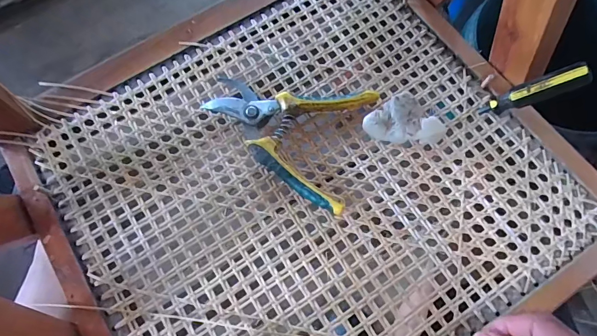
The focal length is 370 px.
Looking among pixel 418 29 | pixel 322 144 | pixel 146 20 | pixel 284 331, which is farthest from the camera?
pixel 146 20

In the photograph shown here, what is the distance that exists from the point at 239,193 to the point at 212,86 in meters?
0.13

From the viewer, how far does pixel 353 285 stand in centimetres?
35.0

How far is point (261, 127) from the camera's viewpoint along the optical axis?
1.299 ft

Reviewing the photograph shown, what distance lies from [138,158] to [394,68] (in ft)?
0.99

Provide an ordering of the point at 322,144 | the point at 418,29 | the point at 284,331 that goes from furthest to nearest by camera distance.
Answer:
the point at 418,29, the point at 322,144, the point at 284,331

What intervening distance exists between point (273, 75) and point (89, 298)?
294 millimetres

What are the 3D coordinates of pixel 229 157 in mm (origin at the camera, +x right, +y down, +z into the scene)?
(-73, -11, 391)

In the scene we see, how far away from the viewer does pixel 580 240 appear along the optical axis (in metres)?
0.36

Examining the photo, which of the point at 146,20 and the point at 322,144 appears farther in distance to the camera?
the point at 146,20

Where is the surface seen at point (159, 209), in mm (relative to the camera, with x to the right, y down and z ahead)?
(-141, 42, 375)

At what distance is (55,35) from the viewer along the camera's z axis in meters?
0.95

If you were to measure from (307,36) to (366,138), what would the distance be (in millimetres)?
145

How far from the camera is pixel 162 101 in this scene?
412 millimetres

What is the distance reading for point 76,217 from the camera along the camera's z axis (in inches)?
14.67

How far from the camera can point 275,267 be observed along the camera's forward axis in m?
0.36

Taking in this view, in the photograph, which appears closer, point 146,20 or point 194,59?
point 194,59

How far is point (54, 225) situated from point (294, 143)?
25.6 cm

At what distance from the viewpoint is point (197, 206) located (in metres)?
0.38

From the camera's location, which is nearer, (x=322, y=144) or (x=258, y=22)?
(x=322, y=144)

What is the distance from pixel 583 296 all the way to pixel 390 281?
2.190 ft

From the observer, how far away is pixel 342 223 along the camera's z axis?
1.212ft

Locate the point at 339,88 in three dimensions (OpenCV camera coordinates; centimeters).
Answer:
(4.6, -8.9, 41.4)
